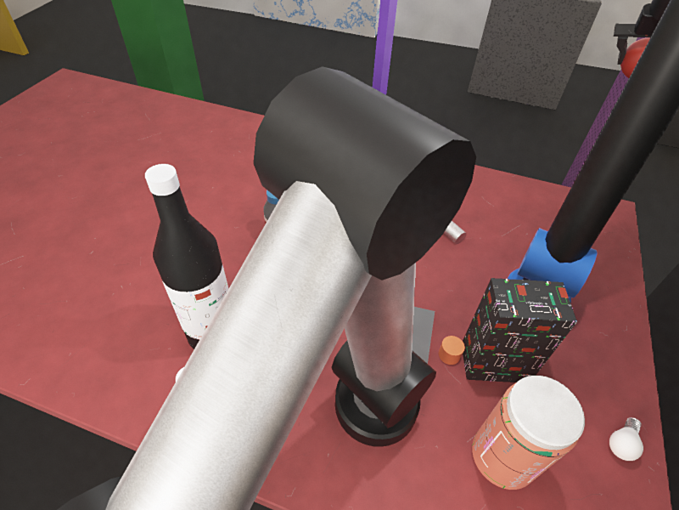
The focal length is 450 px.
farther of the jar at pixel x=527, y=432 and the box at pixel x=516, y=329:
the box
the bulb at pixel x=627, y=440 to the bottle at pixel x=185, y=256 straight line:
58.3 centimetres
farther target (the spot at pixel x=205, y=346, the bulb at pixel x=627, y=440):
the bulb at pixel x=627, y=440
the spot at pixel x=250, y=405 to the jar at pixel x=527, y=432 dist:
34.7 centimetres
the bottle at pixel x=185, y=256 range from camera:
51.3 centimetres
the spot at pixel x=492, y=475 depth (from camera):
53.8 centimetres
